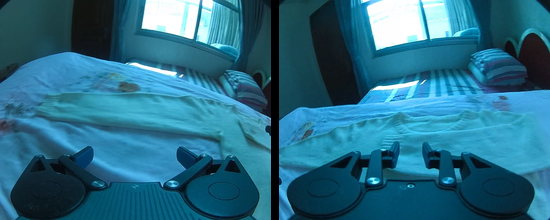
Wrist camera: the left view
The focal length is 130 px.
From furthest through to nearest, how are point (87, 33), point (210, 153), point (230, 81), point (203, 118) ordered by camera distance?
point (87, 33) → point (230, 81) → point (203, 118) → point (210, 153)

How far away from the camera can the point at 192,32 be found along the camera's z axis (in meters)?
1.440

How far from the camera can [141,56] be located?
1767 millimetres

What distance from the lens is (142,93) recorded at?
0.298 meters

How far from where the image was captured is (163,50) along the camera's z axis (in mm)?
1642

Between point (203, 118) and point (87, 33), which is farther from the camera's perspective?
point (87, 33)

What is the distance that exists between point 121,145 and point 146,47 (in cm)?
184.5

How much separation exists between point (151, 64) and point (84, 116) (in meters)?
1.616

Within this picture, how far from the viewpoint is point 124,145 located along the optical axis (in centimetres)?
18.7

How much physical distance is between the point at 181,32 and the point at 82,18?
5.277 ft

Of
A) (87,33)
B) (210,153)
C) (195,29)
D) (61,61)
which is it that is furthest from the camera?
(87,33)

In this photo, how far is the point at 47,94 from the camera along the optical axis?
25.8cm

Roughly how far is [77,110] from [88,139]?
0.077 metres

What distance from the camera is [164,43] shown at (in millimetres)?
1580

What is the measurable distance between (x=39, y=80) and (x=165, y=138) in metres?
0.381

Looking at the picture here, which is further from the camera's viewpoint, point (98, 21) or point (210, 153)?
point (98, 21)

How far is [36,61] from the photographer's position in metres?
0.370

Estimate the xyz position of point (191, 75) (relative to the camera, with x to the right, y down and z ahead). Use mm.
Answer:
(719, -547, 1483)

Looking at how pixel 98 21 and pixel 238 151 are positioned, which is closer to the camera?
pixel 238 151

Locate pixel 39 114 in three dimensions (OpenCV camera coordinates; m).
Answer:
(-0.195, -0.005, 0.205)

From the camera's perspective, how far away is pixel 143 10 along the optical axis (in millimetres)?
1377

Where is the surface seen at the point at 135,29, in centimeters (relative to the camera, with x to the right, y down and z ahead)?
(-0.8, -130.1, 154.1)

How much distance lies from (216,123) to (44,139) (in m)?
0.351
